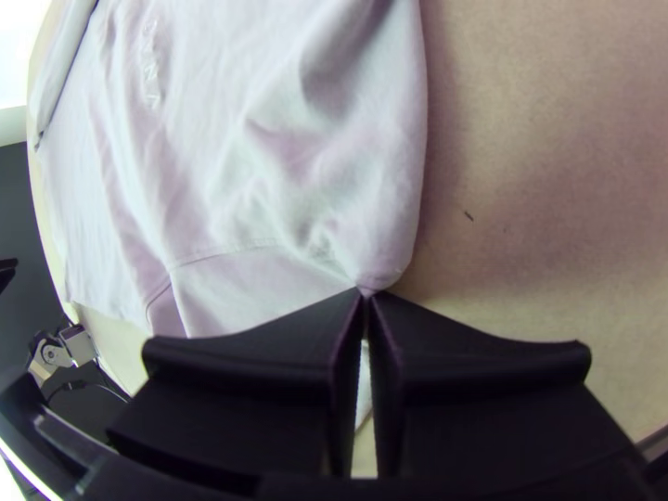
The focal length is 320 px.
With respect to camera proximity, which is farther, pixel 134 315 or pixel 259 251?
pixel 134 315

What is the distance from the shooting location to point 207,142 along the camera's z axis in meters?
0.127

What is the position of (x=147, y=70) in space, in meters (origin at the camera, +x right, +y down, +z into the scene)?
(-0.110, -0.097, 0.138)

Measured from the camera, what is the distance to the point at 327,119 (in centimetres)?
9.4

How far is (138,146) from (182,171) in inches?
1.52

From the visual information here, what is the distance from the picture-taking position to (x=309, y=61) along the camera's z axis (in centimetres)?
8.6

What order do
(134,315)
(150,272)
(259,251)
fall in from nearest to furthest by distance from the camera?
(259,251), (150,272), (134,315)

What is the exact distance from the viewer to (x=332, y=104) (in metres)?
0.092

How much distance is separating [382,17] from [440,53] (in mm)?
21

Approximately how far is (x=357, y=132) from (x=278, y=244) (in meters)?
0.053

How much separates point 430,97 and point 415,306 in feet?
0.199

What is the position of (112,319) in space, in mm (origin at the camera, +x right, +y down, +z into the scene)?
(-256, 87, 298)

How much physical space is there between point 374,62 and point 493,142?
43 mm

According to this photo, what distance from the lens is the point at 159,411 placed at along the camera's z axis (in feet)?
0.120

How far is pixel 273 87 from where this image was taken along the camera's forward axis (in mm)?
96

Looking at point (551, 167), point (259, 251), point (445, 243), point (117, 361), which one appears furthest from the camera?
point (117, 361)

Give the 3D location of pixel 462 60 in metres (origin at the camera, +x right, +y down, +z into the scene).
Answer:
(0.037, -0.055, 0.075)

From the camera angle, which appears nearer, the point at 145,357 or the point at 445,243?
the point at 145,357

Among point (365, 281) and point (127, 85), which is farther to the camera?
point (127, 85)

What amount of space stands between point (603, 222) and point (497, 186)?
0.037 meters

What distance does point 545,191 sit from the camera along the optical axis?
7.7 cm

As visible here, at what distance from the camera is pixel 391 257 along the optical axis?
99 millimetres

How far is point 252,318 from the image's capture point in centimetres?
14.5
